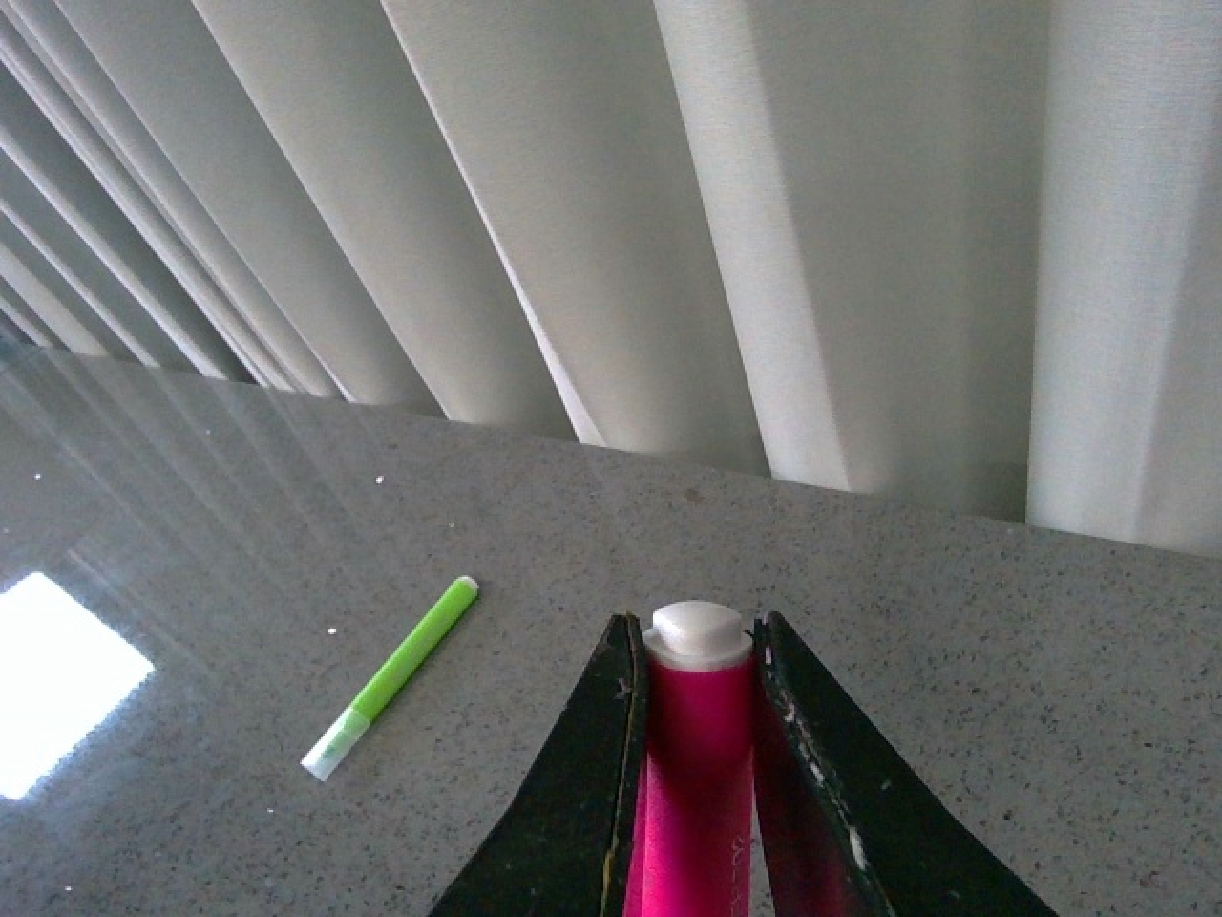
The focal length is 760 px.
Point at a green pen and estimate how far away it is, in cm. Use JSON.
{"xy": [455, 600], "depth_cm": 44.2}
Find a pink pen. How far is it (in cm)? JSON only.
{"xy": [694, 830], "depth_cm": 9.3}
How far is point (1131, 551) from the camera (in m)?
0.341
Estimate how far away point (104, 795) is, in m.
0.434
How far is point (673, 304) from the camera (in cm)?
43.9
